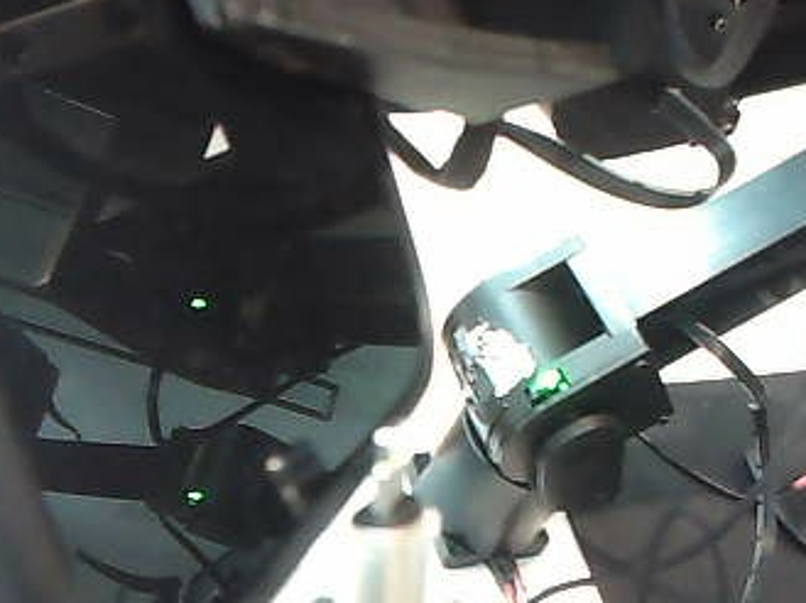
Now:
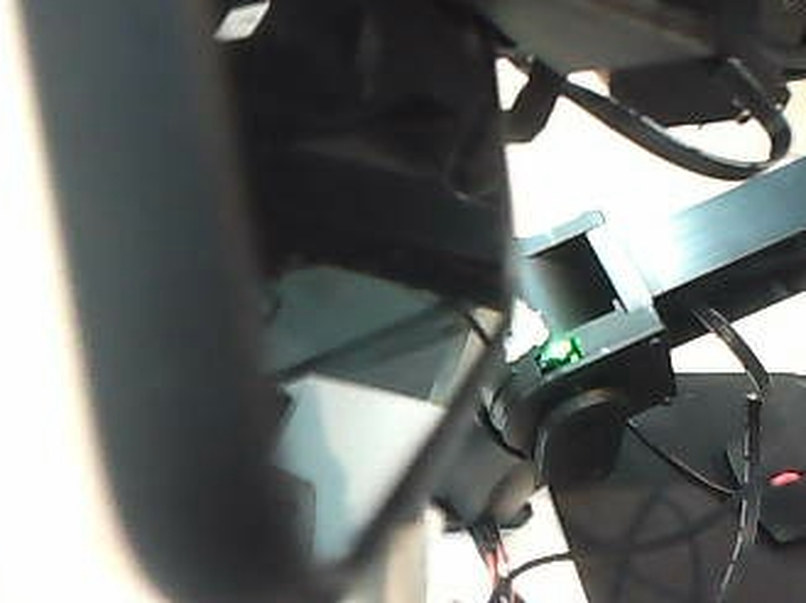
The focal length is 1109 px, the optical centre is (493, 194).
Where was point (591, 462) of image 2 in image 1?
[592, 487]
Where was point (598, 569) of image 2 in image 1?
[620, 590]
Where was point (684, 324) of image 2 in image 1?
[672, 342]
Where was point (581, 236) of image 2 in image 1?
[562, 264]
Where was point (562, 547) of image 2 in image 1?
[582, 572]
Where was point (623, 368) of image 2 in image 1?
[615, 392]
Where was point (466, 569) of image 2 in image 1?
[486, 602]
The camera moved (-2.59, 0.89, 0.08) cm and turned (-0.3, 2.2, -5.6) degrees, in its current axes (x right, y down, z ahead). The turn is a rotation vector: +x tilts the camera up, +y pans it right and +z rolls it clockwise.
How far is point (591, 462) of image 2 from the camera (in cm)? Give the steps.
Same point in image 1: (592, 487)
Lens distortion: small
With the camera's turn undone = (592, 487) rotated by (0.3, -2.2, 5.6) degrees = (521, 486)
Disparity in x = 521 - 591 = -70 px
Pixels from centre = 521 - 493 = 28 px
Depth = (focal length × move right - pixels from centre × move ahead) / disparity = (1109 × (-2.59) - 28 × 0.08) / (-70) = (-2872.31 - 2.24) / (-70) = -2874.55 / (-70) = 41.1 cm
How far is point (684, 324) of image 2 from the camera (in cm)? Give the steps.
Same point in image 1: (672, 342)
Lens distortion: small
With the camera's turn undone = (672, 342) rotated by (0.3, -2.2, 5.6) degrees = (614, 350)
Disparity in x = 614 - 684 = -70 px
Pixels from centre = 614 - 493 = 121 px
Depth = (focal length × move right - pixels from centre × move ahead) / disparity = (1109 × (-2.59) - 121 × 0.08) / (-70) = (-2872.31 - 9.68) / (-70) = -2881.99 / (-70) = 41.2 cm
